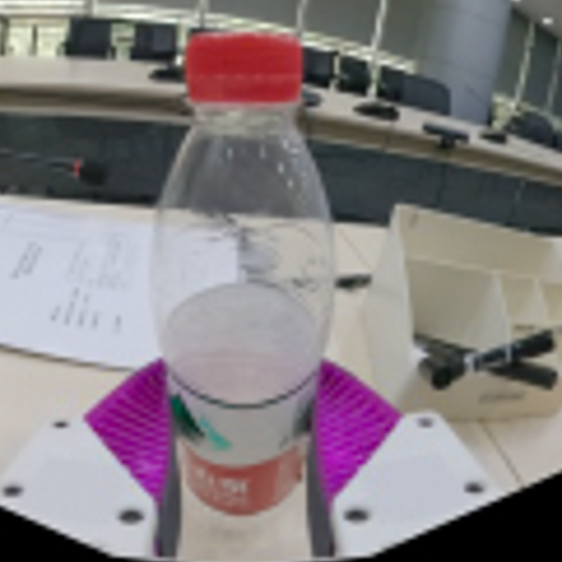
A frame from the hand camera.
Need to know the nearer one: point column 522, row 81 or point column 490, row 95.
1. point column 522, row 81
2. point column 490, row 95

2.

Need to know the nearer one: point column 81, row 30 or point column 545, row 34.
1. point column 81, row 30
2. point column 545, row 34

1.

Need to know the nearer one: point column 531, row 123 or point column 48, row 141.
1. point column 48, row 141
2. point column 531, row 123

1.

Estimate the distance between the camera and point column 443, row 62.
1. 347 cm
2. 93 cm
3. 179 cm
4. 670 cm

1.

Can you measure point column 490, row 95 to point column 81, row 30?
1. 253 cm
2. 447 cm

2.

